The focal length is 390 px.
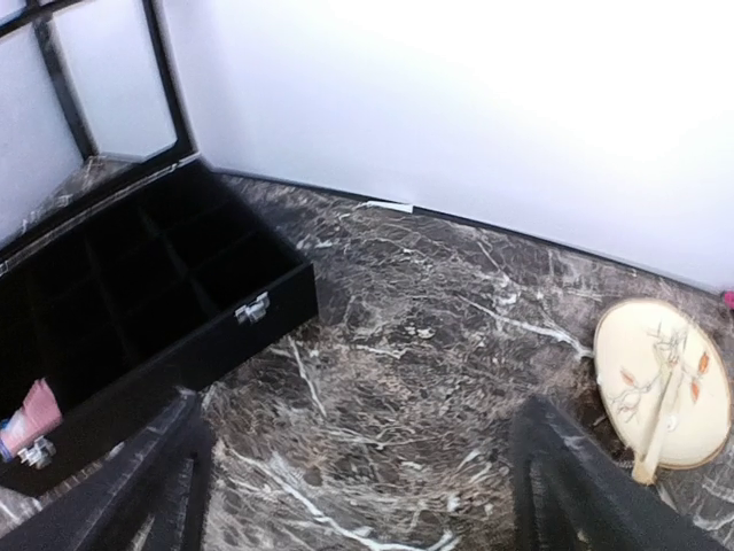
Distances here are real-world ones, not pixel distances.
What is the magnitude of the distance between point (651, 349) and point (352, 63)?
459 millimetres

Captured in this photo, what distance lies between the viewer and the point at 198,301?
1.120 feet

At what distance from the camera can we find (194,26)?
1.280 ft

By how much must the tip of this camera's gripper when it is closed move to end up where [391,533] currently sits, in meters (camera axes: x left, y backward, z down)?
(-0.027, -0.179, 0.169)

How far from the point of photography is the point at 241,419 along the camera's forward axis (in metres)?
0.32

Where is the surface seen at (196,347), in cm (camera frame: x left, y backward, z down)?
(12.7, -29.3, 5.6)

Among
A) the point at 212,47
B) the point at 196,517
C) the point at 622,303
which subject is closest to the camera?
the point at 196,517

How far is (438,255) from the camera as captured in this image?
0.45m

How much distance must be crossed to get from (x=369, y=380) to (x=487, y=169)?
27.8cm

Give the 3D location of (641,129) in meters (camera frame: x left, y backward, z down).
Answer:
(-0.310, -0.328, -0.160)

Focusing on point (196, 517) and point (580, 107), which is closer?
point (196, 517)

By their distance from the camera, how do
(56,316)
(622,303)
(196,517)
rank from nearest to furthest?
(196,517), (56,316), (622,303)

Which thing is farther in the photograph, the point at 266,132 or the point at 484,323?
the point at 266,132

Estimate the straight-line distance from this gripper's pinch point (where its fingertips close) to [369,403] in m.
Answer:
0.26

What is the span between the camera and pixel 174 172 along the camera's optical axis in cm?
43.6

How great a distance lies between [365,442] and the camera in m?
0.31

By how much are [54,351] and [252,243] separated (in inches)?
9.42

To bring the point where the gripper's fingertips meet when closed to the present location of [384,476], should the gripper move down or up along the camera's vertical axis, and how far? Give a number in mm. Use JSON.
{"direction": "down", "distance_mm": 132}

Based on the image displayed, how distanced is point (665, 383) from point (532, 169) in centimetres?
28.6

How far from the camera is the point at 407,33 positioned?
344 millimetres

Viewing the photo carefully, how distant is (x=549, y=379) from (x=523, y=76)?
11.96 inches

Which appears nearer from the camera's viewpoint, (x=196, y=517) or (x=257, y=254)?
(x=196, y=517)

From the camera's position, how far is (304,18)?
0.36 meters

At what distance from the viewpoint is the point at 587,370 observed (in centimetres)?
34.7

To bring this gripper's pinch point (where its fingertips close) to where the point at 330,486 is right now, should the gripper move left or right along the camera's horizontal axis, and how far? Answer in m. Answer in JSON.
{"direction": "left", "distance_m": 0.021}

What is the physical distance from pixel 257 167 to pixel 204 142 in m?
0.09

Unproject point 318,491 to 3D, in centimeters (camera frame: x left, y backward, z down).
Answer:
(3.0, -28.1, 17.2)
